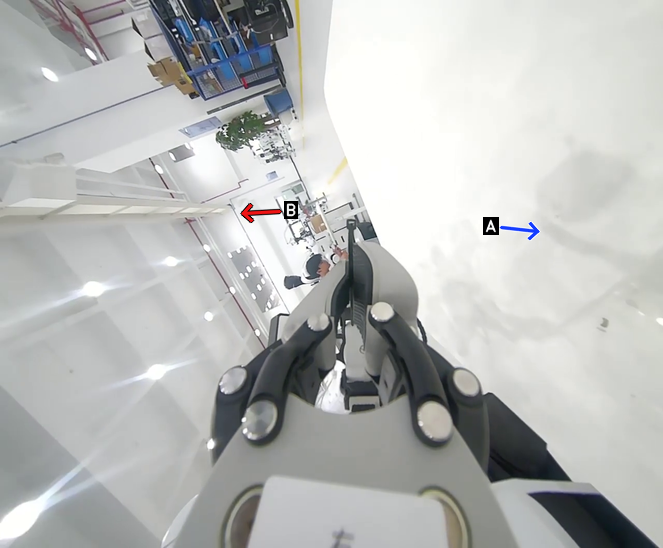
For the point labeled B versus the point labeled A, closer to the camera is the point labeled A.
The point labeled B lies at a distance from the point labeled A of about 22.0 ft.
